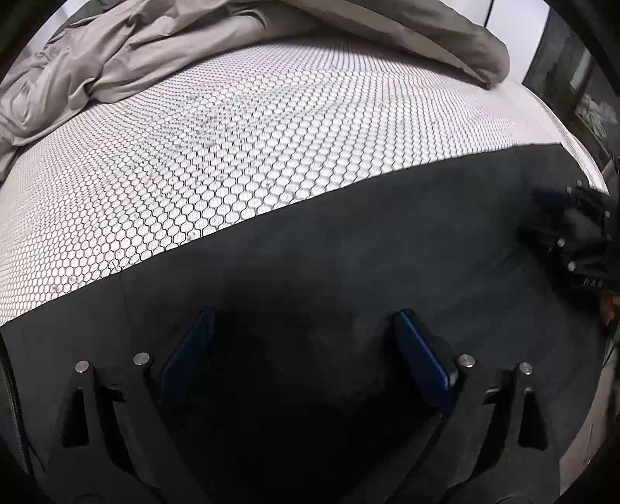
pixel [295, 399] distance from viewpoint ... 10.5 centimeters
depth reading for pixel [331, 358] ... 11.4 centimeters
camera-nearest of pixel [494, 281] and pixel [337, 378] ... pixel [337, 378]
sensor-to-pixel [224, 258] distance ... 13.7 centimeters
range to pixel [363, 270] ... 13.8 centimeters
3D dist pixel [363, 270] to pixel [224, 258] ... 8.3 centimeters
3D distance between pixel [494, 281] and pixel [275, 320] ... 15.4 centimeters
